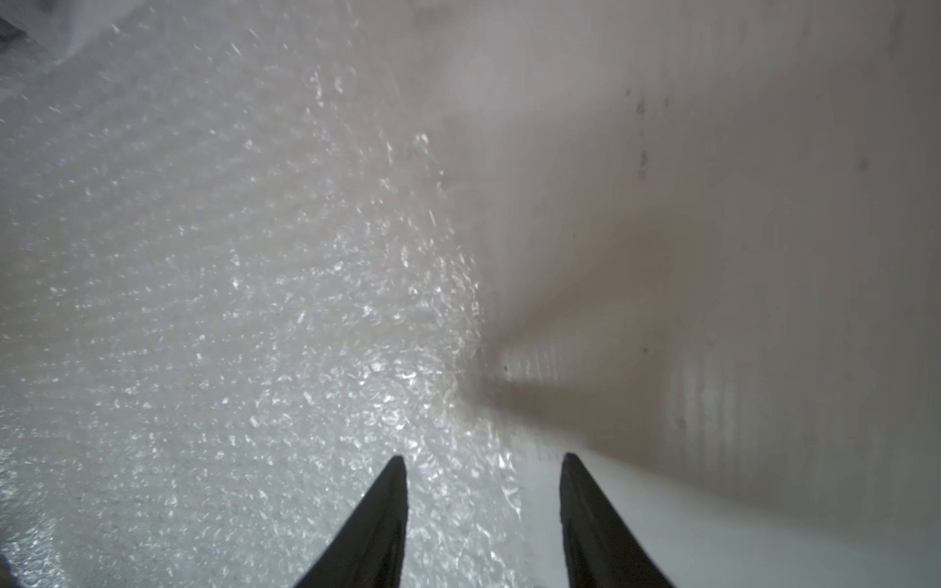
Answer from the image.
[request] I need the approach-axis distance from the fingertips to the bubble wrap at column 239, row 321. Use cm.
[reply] About 5.9 cm along the axis.
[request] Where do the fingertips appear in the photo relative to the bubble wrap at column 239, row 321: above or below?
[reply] The fingertips appear below the bubble wrap at column 239, row 321 in the photo.
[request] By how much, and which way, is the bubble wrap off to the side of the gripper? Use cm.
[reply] 10.4 cm to the left to line up with the bubble wrap.
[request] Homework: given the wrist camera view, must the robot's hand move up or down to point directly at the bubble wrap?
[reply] It's up.
